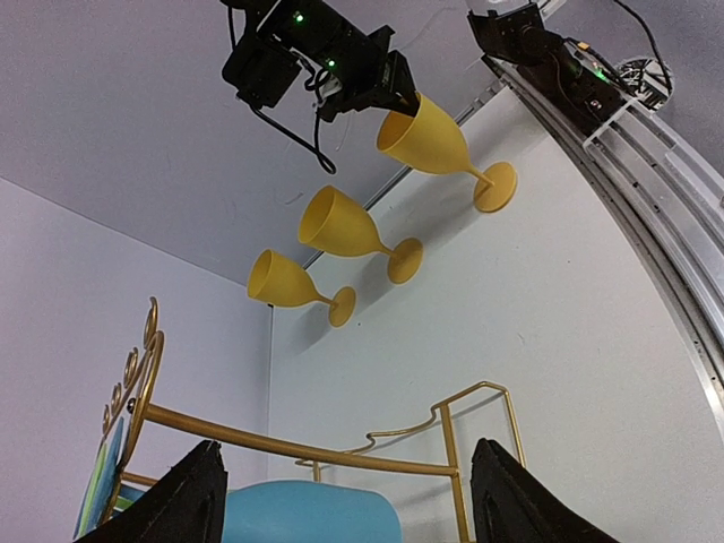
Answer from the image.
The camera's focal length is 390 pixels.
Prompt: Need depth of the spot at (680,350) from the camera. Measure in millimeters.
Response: Roughly 236 mm.

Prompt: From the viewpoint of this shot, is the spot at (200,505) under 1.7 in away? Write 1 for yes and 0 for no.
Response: 0

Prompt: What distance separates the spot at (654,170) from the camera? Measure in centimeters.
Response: Roughly 29.5 cm.

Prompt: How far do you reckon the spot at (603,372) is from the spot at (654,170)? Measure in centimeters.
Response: Roughly 20.6 cm.

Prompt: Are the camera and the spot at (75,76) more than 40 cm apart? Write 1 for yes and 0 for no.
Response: 1

